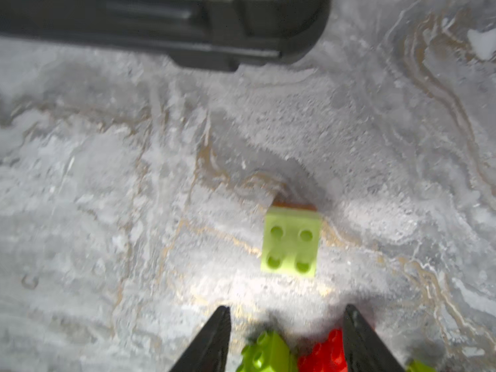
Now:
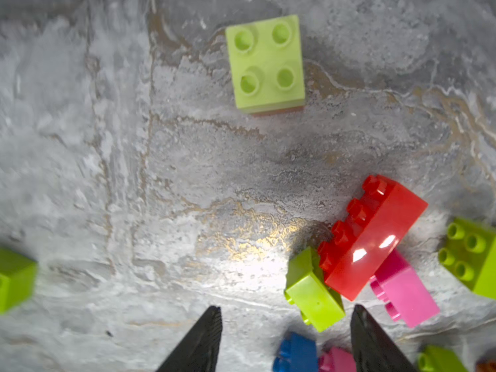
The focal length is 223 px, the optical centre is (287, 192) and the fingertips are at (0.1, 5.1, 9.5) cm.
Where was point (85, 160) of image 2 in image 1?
[114, 238]
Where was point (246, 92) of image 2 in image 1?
[270, 266]
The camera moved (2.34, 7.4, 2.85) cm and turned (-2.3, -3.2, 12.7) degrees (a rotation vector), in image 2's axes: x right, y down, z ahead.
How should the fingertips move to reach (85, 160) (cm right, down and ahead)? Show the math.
In image 1: (114, 238)
Lens distortion: small
Without the rotation = (114, 238) rotated by (2.3, 3.2, -12.7) degrees = (147, 261)
Shift in y = 261 - 160 = 101 px
Pixels from centre = 261 - 192 = 69 px
Depth = (focal length * move down - pixels from centre * move ahead) / shift = (223 * 7.4 - 69 * 2.85) / 101 = (1650.2 - 196.65) / 101 = 1453.55 / 101 = 14.4 cm
Right of the camera: about -13.1 cm
Down from the camera: about -1.9 cm
From the fingertips = (right, down, depth) - fingertips = (-13.1, -1.9, 14.4) - (0.1, 5.1, 9.5) = (-13.2, -7.0, 4.9) cm
If I closed now, would that point be between the fingertips? no
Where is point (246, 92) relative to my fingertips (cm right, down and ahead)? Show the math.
In image 1: (270, 266)
Lens distortion: small, but non-square pixels can throw off triangulation
Depth by eye: about 9.7 cm
Right of the camera: about -1.8 cm
Down from the camera: about -4.0 cm
From the fingertips = (right, down, depth) - fingertips = (-1.8, -4.0, 9.7) - (0.1, 5.1, 9.5) = (-1.9, -9.1, 0.2) cm
If I closed now, would that point be between the fingertips? no
